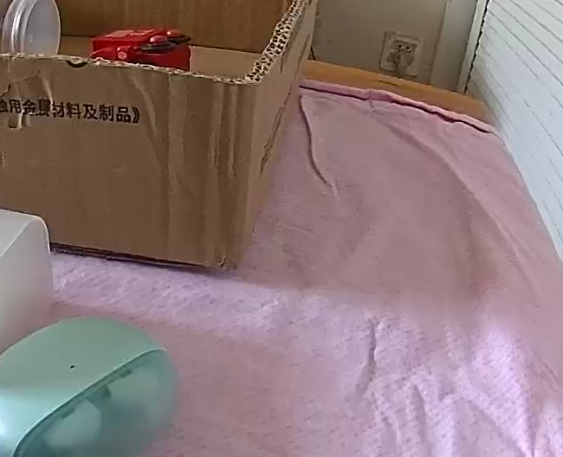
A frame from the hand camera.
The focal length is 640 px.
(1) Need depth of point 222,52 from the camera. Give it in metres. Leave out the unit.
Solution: 0.424
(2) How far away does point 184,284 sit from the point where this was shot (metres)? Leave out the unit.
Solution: 0.227
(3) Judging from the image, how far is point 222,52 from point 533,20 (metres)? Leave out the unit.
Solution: 0.703
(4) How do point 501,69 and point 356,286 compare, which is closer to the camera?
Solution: point 356,286
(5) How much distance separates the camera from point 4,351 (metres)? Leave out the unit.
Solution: 0.168
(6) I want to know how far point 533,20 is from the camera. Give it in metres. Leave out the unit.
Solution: 0.929
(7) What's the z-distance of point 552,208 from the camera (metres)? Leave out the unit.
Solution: 0.796
